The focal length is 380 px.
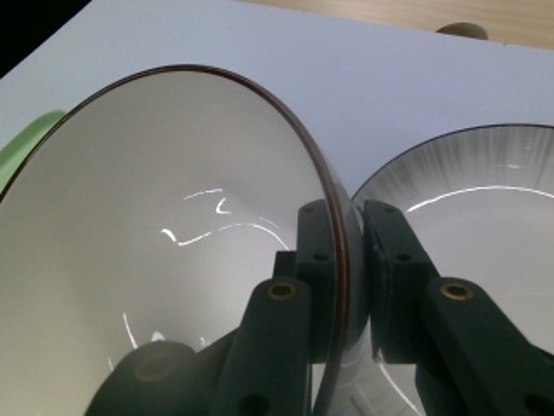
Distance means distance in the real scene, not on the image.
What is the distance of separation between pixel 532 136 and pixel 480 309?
177mm

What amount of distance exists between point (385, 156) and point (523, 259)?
0.353 ft

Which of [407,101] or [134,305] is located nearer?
[134,305]

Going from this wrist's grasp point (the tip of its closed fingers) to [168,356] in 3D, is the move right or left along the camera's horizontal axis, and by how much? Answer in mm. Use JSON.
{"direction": "left", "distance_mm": 35}

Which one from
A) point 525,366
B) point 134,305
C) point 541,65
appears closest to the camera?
point 525,366

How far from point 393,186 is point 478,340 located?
0.556 ft

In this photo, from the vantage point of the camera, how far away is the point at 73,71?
1.569ft

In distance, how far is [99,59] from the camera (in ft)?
1.547

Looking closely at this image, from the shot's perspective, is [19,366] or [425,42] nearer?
[19,366]

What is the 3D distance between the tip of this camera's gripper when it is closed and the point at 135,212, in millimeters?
90

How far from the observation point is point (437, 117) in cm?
25.5

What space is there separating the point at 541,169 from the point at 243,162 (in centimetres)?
17.2

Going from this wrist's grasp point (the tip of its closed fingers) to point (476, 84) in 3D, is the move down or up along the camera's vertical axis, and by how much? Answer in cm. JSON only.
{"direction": "up", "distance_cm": 9.8}

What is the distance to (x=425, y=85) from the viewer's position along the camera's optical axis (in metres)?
0.274

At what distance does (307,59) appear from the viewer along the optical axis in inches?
13.28

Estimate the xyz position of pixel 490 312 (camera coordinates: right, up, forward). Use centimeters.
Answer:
(3.6, -1.8, 6.0)

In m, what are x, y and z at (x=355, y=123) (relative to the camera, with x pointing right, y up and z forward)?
(0.060, 0.063, 0.279)

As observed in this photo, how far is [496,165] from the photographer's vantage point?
0.670 ft

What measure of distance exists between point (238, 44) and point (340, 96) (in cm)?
14.9

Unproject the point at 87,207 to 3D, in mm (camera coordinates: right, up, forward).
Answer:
(-71, 0, 149)

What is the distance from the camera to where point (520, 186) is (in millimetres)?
199

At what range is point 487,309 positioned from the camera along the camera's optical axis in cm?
6.1

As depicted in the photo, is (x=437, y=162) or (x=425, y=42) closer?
(x=437, y=162)

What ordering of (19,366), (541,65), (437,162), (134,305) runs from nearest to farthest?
(19,366) → (134,305) → (437,162) → (541,65)

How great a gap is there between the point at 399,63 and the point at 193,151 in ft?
0.756

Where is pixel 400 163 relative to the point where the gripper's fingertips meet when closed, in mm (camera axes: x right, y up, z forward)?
(53, 34, 102)

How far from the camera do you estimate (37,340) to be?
0.139 meters
